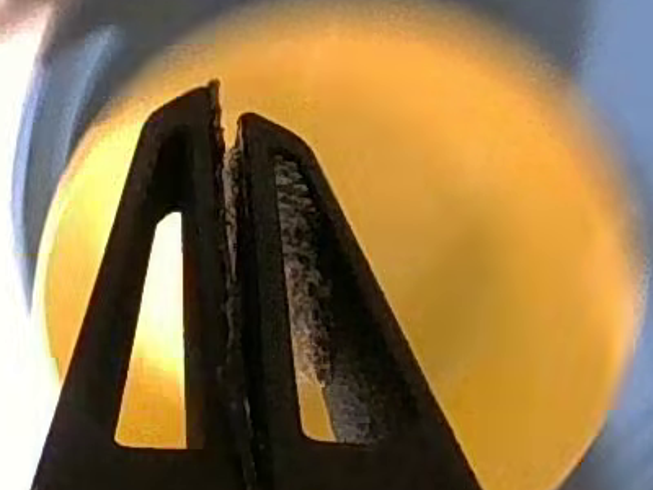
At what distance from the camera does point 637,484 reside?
0.288 m

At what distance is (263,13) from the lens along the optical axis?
0.835ft

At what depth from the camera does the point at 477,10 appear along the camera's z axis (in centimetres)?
26.7

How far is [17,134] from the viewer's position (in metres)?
0.252

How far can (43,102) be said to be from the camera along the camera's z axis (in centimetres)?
25.0
